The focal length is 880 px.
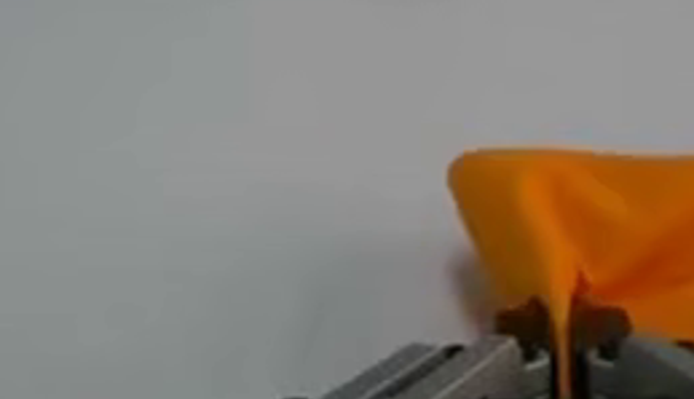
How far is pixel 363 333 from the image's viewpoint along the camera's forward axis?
26.5 cm

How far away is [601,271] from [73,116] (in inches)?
7.67

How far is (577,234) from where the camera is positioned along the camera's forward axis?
0.873 ft

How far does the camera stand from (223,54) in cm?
36.7

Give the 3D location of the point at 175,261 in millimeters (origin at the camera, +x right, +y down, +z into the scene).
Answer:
(-50, 18, 286)

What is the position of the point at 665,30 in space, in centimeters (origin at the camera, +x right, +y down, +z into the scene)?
(14.8, -7.8, 38.9)

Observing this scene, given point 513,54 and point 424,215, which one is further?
point 513,54

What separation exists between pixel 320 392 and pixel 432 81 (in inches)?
5.95

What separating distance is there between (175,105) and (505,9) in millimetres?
156

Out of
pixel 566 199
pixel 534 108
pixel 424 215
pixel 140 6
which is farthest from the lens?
pixel 140 6

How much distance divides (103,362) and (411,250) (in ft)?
0.310

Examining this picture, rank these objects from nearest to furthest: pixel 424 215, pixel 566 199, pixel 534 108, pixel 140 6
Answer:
pixel 566 199 → pixel 424 215 → pixel 534 108 → pixel 140 6

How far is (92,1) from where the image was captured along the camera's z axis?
1.295 feet

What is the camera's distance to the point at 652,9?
40.3 cm

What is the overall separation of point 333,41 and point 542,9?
0.334ft

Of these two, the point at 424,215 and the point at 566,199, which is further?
the point at 424,215

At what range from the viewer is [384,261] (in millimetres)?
285

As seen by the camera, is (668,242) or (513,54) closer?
(668,242)

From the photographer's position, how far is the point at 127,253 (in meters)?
0.288

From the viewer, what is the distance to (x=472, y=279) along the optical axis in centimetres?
27.9

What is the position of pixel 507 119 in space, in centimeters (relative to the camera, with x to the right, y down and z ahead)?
(6.3, -3.1, 33.9)

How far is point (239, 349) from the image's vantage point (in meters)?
0.262

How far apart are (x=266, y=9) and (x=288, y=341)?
180mm
